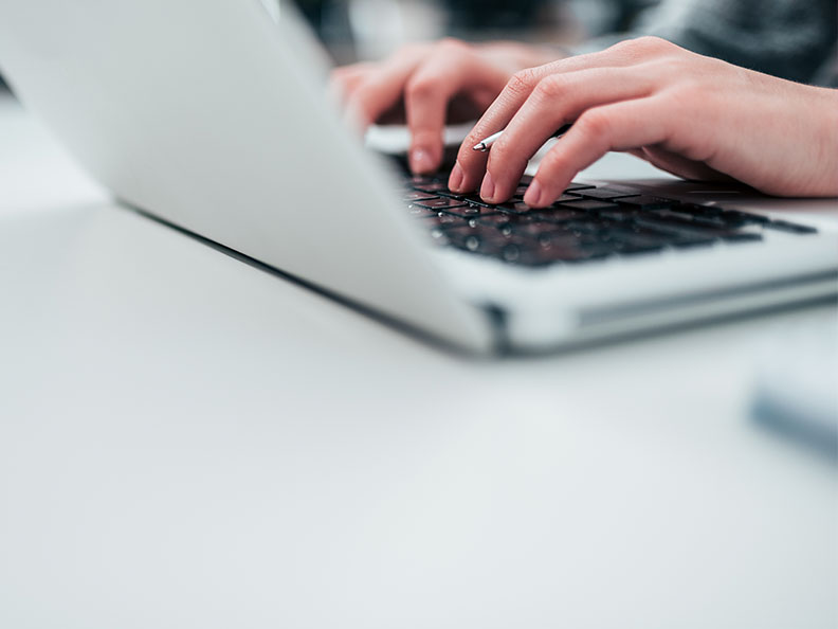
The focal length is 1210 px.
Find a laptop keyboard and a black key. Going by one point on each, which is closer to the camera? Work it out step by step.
Laptop keyboard: pixel (579, 223), depth ≈ 38.4 cm
Black key: pixel (606, 194), depth ≈ 44.6 cm
Comparison: 38.4 < 44.6
Answer: laptop keyboard
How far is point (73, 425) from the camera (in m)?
0.321
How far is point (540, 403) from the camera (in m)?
0.316
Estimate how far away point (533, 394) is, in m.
0.319
